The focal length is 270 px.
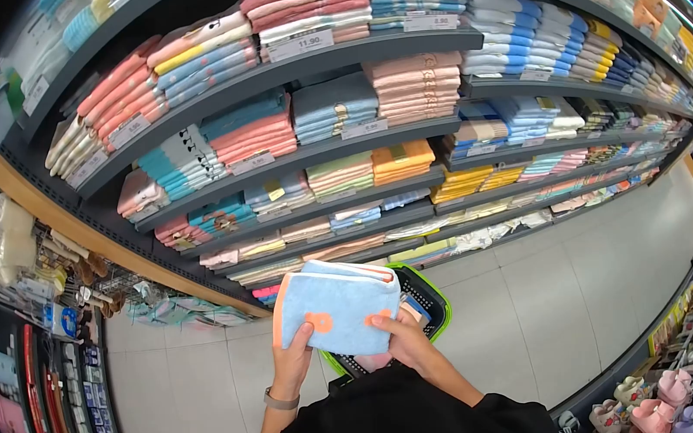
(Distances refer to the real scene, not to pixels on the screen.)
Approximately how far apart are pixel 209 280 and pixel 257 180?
0.55m

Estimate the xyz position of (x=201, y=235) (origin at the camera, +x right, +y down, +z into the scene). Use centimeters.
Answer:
(-44.8, 4.9, 73.1)

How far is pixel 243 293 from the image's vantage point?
1211mm

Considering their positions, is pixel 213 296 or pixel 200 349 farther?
pixel 200 349

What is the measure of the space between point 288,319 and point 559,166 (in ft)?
3.93

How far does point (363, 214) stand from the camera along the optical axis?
864mm

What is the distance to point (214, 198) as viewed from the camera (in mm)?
662

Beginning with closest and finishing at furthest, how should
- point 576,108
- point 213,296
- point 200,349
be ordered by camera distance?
point 576,108
point 213,296
point 200,349

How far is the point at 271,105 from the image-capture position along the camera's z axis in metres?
0.46

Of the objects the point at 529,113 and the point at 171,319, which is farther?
the point at 171,319

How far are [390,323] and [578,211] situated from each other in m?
1.89

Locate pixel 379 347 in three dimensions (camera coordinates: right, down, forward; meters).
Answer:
(0.049, 0.197, 0.365)

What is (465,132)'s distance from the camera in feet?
2.10

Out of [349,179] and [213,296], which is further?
[213,296]

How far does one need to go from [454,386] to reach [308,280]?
29.2cm

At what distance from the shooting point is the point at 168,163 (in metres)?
0.48

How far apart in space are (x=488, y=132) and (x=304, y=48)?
55.1 cm

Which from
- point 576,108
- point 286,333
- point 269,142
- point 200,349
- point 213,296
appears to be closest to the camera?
point 286,333

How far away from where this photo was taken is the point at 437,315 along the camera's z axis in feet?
3.48

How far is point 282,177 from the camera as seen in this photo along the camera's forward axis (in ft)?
2.15

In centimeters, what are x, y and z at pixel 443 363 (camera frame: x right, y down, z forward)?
(14.9, 22.6, 34.4)

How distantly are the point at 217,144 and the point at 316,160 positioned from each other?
24.5cm

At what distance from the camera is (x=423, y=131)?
619 millimetres
